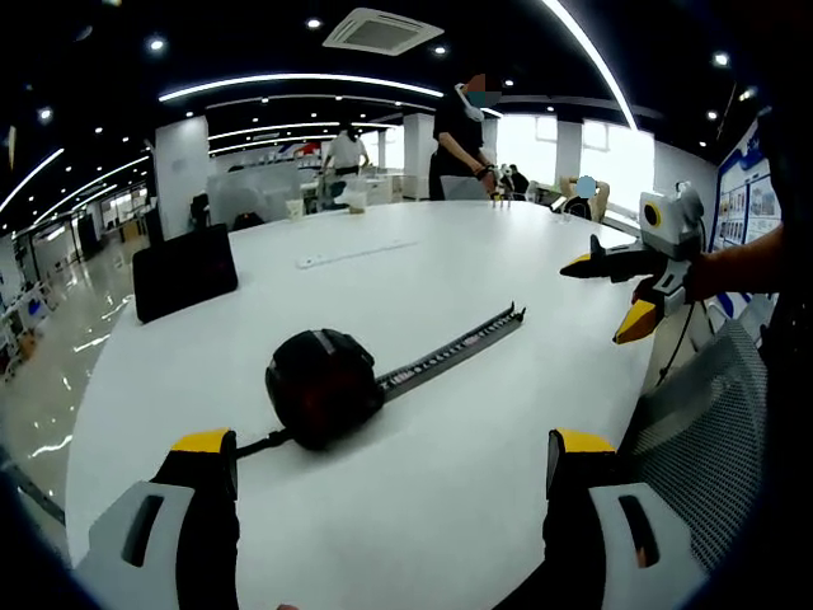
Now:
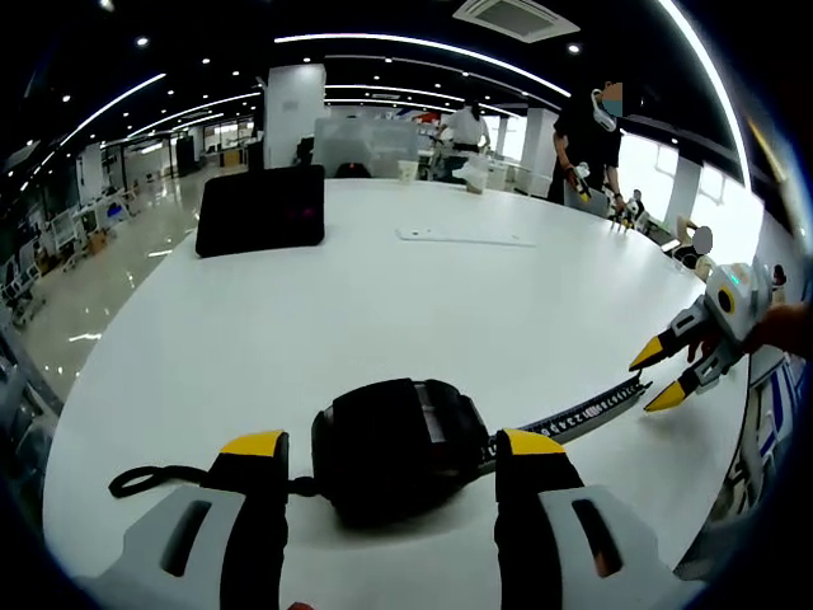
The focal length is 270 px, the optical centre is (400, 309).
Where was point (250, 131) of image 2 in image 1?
[144, 199]
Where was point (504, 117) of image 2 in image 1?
[382, 130]
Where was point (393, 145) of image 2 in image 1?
[278, 186]
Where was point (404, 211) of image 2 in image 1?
[298, 245]
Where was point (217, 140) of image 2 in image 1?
[114, 214]
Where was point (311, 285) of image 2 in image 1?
[240, 319]
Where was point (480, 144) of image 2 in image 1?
[361, 163]
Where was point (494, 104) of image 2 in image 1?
[371, 121]
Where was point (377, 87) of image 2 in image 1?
[257, 128]
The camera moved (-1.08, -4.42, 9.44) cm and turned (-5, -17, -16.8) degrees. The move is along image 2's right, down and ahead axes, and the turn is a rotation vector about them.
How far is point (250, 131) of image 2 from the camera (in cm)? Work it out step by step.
Match in image 1: (144, 199)
Lens distortion: too large to triangulate
Depth by eye ≈ 408.3 cm
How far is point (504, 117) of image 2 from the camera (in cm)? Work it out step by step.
Match in image 1: (382, 130)
Lens distortion: too large to triangulate
Depth by eye ≈ 507.9 cm
